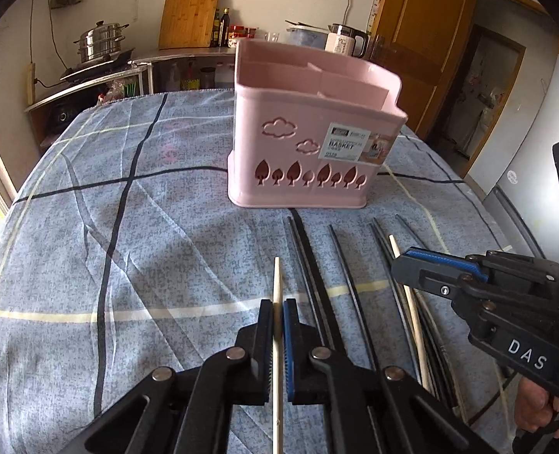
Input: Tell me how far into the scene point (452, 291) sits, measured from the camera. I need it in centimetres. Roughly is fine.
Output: The depth is 10 cm.
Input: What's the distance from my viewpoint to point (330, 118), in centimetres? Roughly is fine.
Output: Maybe 16 cm.
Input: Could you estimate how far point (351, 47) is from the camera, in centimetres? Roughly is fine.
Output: The camera is 91 cm from point (351, 47).
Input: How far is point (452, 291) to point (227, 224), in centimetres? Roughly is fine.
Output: Straight line: 16 cm.
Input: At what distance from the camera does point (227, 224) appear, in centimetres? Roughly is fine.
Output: 19 cm or so.
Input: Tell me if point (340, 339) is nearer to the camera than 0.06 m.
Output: no
